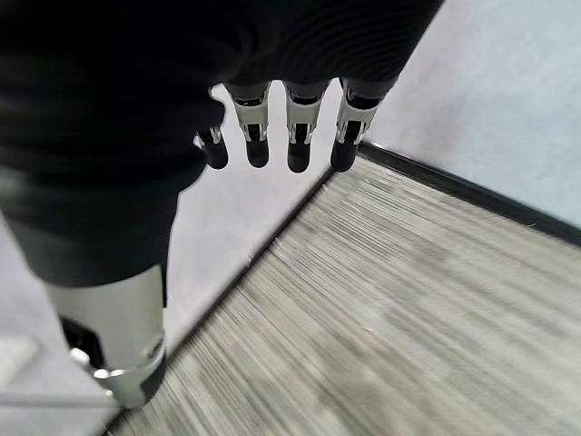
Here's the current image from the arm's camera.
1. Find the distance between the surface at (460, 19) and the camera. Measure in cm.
~48.1 centimetres
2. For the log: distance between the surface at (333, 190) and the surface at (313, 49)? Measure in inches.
~33.7 inches
